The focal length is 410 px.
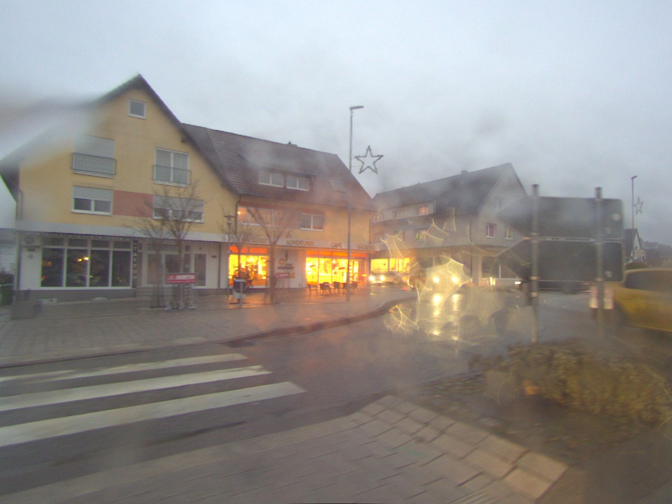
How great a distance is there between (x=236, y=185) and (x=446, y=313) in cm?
1936

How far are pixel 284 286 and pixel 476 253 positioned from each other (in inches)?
832

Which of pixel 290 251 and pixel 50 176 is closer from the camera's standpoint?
pixel 50 176

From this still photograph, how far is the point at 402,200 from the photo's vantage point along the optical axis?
163ft

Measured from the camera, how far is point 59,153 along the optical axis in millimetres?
22619

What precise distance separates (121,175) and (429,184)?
3641cm

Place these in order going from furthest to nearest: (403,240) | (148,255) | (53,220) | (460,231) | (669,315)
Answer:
1. (403,240)
2. (460,231)
3. (148,255)
4. (53,220)
5. (669,315)

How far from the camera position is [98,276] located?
23.8 metres

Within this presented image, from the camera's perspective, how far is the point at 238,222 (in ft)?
92.3

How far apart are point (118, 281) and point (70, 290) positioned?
2.44 meters

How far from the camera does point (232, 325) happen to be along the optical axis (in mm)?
9226

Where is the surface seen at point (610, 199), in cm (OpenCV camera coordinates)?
(316, -58, 472)

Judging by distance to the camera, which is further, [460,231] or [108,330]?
[460,231]

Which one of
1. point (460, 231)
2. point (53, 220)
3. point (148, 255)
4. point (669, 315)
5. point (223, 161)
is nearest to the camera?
point (669, 315)

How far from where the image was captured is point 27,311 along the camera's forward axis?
11.8 meters

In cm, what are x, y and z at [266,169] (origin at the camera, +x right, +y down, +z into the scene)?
(-505, -574, 3004)

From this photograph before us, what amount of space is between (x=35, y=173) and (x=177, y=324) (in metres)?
18.4

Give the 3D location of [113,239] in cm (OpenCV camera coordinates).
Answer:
(-1282, -71, 2395)

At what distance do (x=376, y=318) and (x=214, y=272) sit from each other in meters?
18.5

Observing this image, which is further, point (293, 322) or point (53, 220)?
point (53, 220)

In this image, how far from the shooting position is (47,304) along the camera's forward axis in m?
22.2

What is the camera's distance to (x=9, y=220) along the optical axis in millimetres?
20640

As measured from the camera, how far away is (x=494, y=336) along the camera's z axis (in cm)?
844
